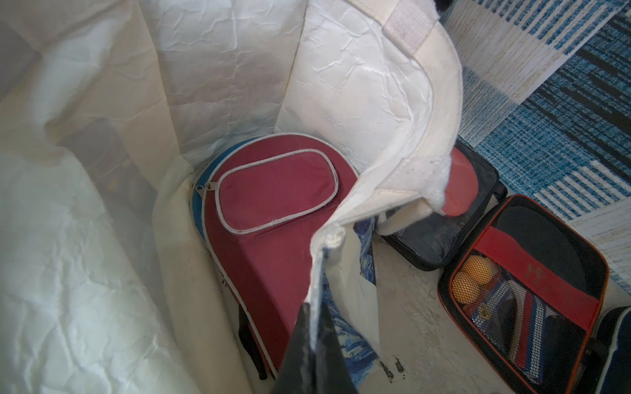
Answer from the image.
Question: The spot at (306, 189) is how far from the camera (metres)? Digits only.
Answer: 0.284

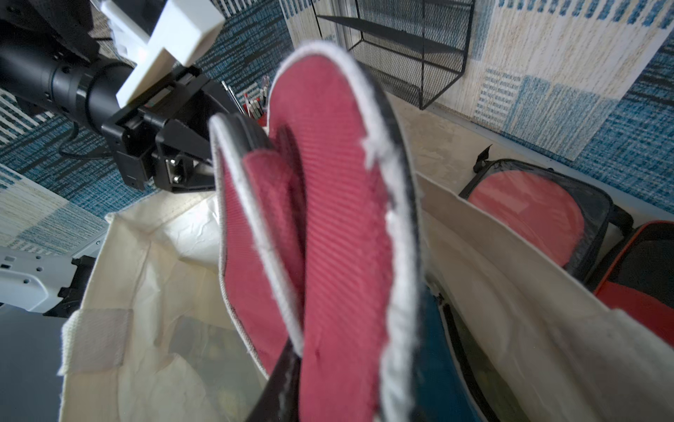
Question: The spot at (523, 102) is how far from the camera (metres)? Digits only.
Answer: 0.442

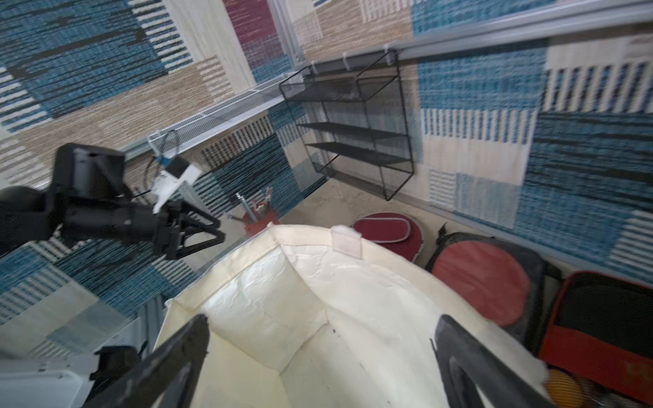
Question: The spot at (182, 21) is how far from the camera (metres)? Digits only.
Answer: 0.580

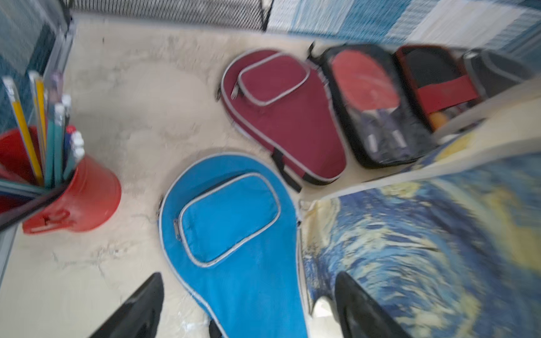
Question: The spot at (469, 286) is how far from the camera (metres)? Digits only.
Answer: 0.167

